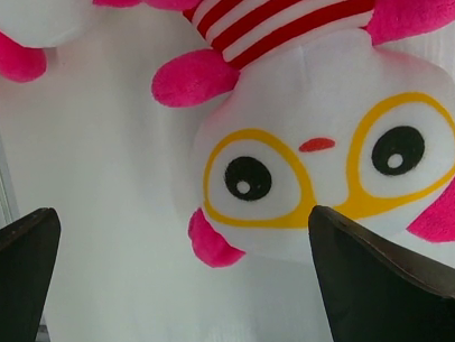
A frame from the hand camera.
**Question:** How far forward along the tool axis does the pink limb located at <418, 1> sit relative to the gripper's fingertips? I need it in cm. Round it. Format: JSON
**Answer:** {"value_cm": 8}

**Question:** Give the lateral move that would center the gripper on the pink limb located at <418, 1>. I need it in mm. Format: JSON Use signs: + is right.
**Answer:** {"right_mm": 92}

